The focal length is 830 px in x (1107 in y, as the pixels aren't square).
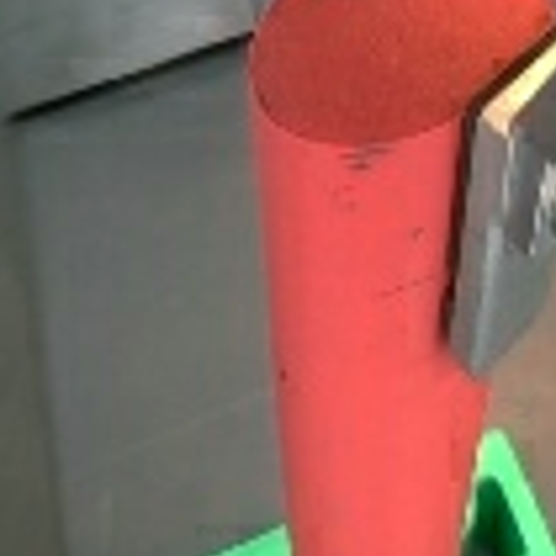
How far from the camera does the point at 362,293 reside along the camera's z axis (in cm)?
13.3

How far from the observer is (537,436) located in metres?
0.472

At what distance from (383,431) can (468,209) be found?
0.042 metres

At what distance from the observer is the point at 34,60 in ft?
2.149

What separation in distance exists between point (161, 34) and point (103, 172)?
0.101 meters

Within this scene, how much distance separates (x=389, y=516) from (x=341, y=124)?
0.236 feet

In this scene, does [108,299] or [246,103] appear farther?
[246,103]

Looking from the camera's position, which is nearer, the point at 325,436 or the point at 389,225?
the point at 389,225

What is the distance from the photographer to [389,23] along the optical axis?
0.131 meters

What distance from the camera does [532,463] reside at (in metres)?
0.463

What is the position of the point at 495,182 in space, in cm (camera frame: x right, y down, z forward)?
(3.1, -1.0, 11.7)

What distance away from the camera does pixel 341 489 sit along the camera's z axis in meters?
0.164

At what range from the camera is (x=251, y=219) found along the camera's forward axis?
58.5 cm

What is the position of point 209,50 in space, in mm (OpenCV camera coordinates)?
(-52, -133, 681)

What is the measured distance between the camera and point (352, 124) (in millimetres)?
121

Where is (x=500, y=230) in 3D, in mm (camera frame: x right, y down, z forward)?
(32, -5, 120)

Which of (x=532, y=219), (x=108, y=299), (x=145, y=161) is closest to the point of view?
(x=532, y=219)

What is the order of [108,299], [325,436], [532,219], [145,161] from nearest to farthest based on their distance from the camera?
[532,219] → [325,436] → [108,299] → [145,161]

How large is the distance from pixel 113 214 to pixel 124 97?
96 millimetres

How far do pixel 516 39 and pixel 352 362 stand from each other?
0.155 ft

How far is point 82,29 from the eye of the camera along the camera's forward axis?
65.9 cm

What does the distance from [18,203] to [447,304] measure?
20.30 inches
